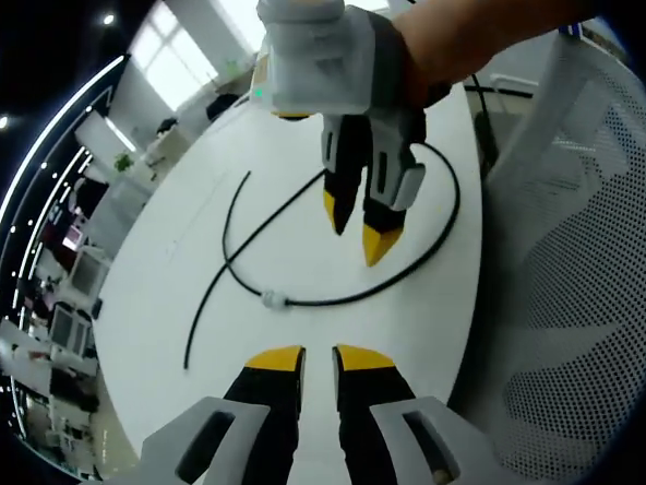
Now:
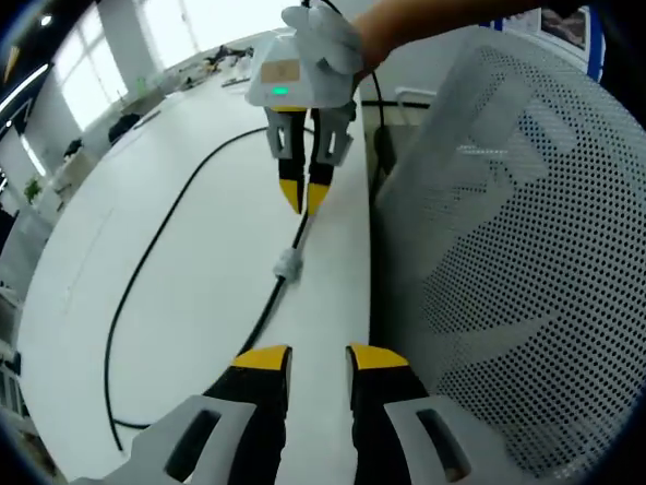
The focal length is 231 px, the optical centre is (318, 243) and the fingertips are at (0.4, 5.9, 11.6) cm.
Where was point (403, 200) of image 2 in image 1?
[505, 188]
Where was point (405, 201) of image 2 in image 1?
[507, 189]
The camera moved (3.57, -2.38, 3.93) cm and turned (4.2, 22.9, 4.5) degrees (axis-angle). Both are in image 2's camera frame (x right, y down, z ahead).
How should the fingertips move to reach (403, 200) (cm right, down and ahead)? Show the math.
In image 1: (505, 188)
Lens distortion: too large to triangulate
Estimated depth ≈ 21.8 cm
Right of the camera ≈ 8.5 cm
Down from the camera ≈ -4.3 cm
Offset = (right, down, depth) - fingertips = (8.5, -4.3, 21.8) - (0.4, 5.9, 11.6) = (8.1, -10.2, 10.2) cm
If I closed now, would that point be between the fingertips? no
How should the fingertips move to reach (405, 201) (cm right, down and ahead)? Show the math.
In image 1: (507, 189)
Lens distortion: too large to triangulate
Estimated depth ≈ 21.4 cm
Right of the camera ≈ 8.6 cm
Down from the camera ≈ -4.1 cm
Offset = (right, down, depth) - fingertips = (8.6, -4.1, 21.4) - (0.4, 5.9, 11.6) = (8.2, -10.0, 9.8) cm
If I closed now, would that point be between the fingertips? no
